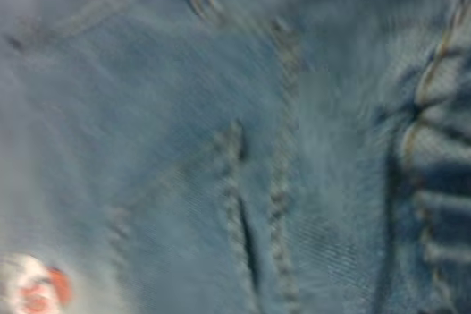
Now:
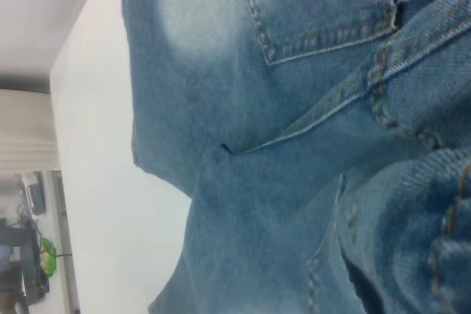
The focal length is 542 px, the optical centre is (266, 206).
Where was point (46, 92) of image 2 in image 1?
out of view
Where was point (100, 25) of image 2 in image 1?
out of view
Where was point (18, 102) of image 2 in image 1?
out of view
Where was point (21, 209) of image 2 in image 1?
out of view
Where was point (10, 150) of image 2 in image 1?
out of view
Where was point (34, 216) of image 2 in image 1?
out of view
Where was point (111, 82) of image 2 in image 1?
out of view
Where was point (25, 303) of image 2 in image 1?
out of view
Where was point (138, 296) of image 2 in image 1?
out of view
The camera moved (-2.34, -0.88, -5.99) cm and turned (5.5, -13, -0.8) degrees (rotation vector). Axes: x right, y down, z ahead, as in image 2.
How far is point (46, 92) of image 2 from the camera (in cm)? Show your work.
In image 1: out of view, so can't triangulate
Depth by eye ≈ 105.8 cm
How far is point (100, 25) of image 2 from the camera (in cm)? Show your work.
In image 1: out of view, so can't triangulate
Depth by eye ≈ 67.0 cm
